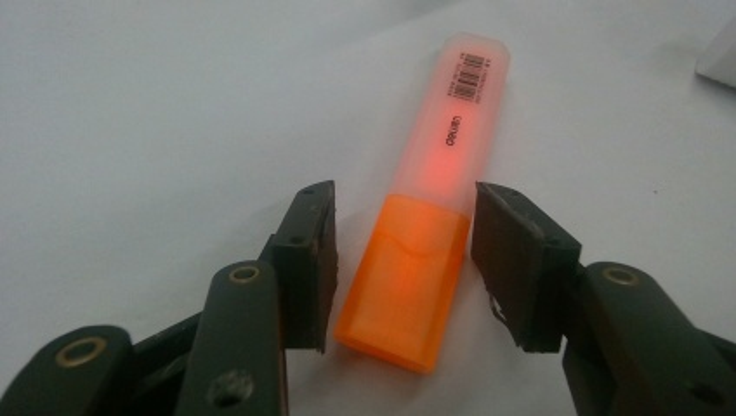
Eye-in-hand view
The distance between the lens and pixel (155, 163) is 0.121 m.
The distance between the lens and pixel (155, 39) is 0.152 m.
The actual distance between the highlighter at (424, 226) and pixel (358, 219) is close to 0.025 m.
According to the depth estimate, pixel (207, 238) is 0.109 m from the camera.
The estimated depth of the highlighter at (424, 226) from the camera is 0.096 m.
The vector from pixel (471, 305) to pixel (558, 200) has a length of 0.047 m.
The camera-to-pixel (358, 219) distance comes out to 0.114 m.
